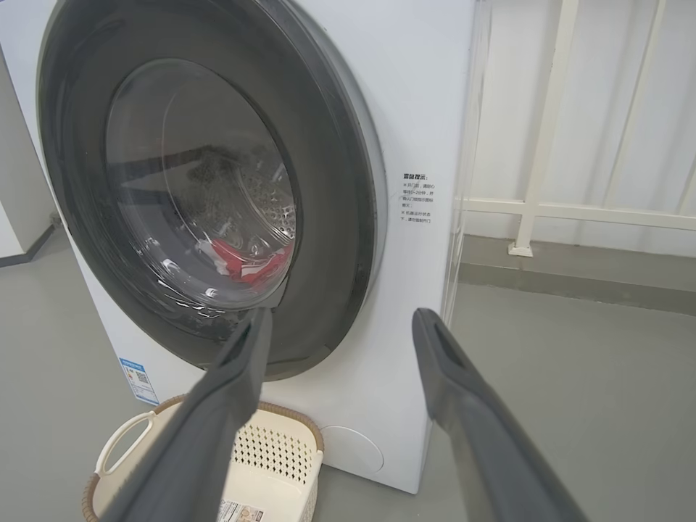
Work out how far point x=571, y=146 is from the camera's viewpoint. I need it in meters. 0.893 meters
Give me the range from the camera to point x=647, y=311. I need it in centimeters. 89.4 centimeters
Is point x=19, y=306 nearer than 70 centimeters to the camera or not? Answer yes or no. no
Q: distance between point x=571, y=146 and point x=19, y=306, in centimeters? 162.9 centimeters
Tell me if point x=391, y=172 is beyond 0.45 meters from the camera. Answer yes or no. no
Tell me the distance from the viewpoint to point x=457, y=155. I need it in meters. 0.301 meters
